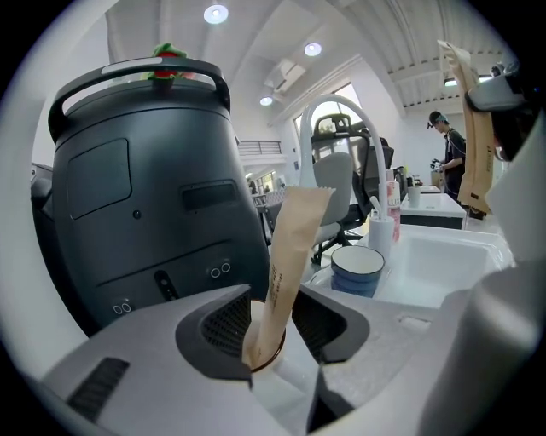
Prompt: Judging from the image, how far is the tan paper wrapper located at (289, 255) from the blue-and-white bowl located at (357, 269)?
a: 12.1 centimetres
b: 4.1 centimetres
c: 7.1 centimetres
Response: a

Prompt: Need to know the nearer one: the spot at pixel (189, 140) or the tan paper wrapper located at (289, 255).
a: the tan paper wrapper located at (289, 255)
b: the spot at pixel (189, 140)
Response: a

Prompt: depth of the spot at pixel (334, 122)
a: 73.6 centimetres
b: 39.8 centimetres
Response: a

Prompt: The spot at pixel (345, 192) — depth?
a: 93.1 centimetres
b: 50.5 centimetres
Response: b

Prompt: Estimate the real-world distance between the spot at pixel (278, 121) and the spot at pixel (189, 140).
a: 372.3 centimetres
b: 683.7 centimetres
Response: b

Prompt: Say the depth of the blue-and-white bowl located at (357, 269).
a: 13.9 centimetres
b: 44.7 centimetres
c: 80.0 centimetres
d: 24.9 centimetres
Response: a

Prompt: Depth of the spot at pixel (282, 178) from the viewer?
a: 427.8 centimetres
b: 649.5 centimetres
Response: b

